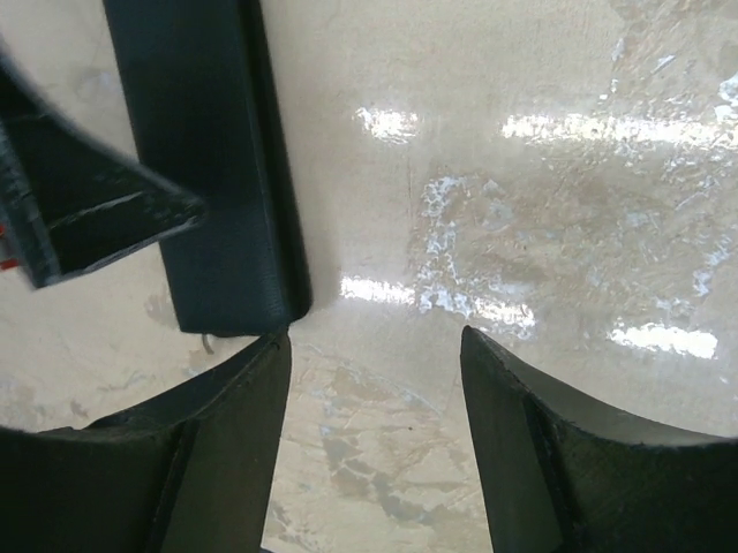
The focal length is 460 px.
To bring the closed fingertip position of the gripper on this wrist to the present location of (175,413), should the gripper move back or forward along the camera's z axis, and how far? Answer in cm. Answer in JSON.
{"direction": "back", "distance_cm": 7.1}

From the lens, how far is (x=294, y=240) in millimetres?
271

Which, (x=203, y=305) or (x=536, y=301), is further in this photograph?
(x=203, y=305)

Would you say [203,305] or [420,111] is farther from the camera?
[203,305]

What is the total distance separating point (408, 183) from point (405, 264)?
0.044m

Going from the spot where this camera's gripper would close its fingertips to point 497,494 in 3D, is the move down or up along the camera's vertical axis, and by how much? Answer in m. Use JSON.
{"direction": "down", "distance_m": 0.031}

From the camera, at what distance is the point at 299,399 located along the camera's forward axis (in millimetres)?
306

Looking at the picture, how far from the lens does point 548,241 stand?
8.79 inches

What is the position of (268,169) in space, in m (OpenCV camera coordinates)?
(-0.060, -0.062, 0.248)

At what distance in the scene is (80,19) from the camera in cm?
30.4

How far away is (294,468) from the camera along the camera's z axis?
1.060ft

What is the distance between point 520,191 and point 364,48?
0.110 meters

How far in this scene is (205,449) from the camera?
0.253 feet

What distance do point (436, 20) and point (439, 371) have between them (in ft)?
0.605

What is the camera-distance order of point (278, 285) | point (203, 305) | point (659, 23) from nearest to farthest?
point (659, 23) < point (278, 285) < point (203, 305)

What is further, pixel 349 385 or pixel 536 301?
pixel 349 385

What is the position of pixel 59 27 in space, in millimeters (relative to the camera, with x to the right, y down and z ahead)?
(-222, -179, 313)

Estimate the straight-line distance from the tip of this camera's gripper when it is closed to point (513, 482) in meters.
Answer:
0.068

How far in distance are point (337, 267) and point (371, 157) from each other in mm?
68

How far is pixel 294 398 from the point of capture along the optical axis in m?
0.308

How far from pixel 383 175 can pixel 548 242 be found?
3.67 inches

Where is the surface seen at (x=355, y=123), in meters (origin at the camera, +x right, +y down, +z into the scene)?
(-0.012, -0.087, 0.247)

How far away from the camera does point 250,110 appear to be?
23.8cm

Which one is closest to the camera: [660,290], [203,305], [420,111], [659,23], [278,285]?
[659,23]

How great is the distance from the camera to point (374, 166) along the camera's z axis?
249 mm

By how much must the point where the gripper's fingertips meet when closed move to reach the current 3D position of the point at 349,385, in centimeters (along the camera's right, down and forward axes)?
(-1.7, 4.7, 13.9)

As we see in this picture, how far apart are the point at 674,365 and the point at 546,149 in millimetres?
120
